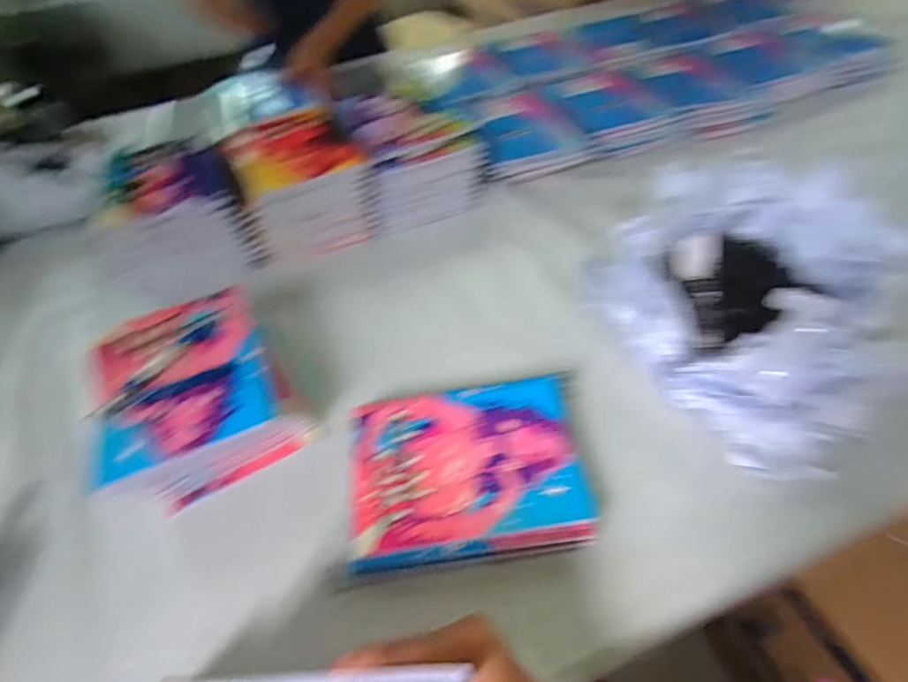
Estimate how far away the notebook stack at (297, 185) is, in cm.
71.6
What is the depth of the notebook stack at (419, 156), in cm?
75.0
